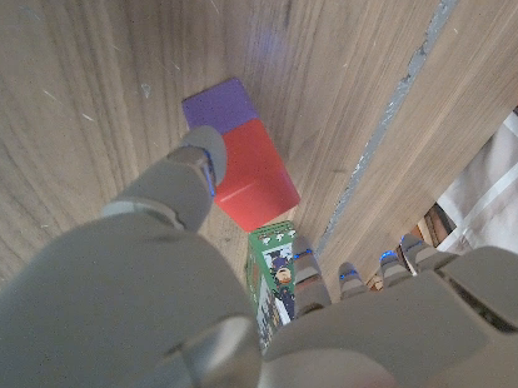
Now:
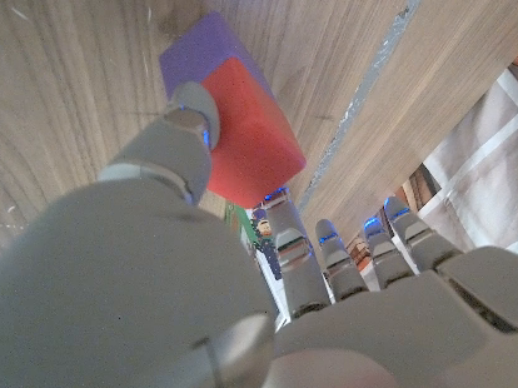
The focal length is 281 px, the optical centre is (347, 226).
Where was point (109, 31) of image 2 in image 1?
[155, 122]
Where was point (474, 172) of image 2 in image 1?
[489, 209]
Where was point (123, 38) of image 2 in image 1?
[165, 126]
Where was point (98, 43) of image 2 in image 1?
[145, 131]
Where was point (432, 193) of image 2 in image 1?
[447, 231]
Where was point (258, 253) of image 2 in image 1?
[276, 301]
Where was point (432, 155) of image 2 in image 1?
[444, 195]
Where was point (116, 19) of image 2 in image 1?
[161, 112]
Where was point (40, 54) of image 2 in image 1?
[100, 145]
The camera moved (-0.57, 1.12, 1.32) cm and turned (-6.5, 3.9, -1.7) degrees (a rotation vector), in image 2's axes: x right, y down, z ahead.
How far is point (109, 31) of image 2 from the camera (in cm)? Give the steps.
Match in image 1: (155, 122)
Lens distortion: small, but non-square pixels can throw off triangulation
Estimated depth ~ 15.3 cm
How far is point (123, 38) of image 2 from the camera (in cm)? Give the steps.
Match in image 1: (165, 126)
Lens distortion: small, but non-square pixels can throw off triangulation
Estimated depth ~ 15.8 cm
